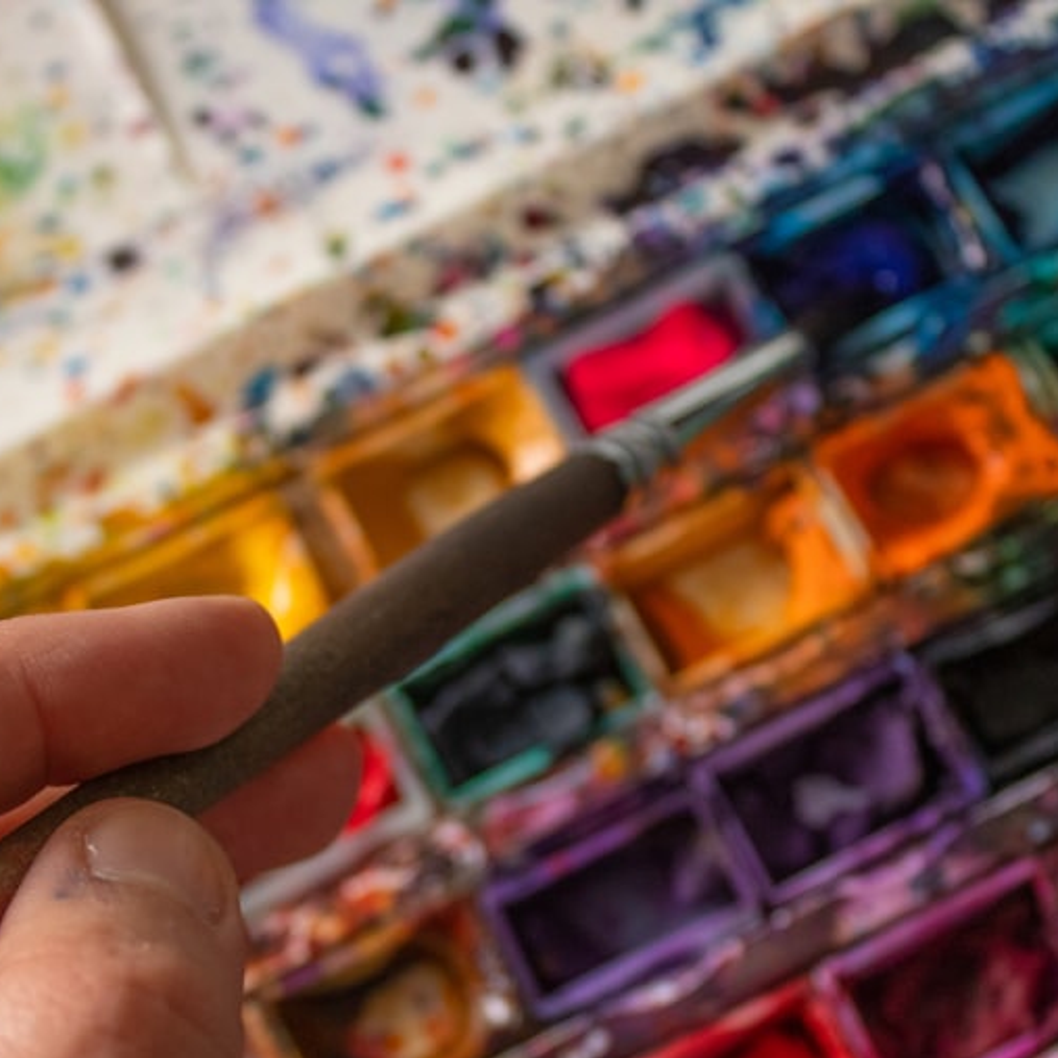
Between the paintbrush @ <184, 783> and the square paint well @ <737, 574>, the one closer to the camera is the paintbrush.
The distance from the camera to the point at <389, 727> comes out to 24.7 cm.
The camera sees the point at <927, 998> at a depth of 24.2 cm.
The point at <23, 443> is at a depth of 25.8 cm.
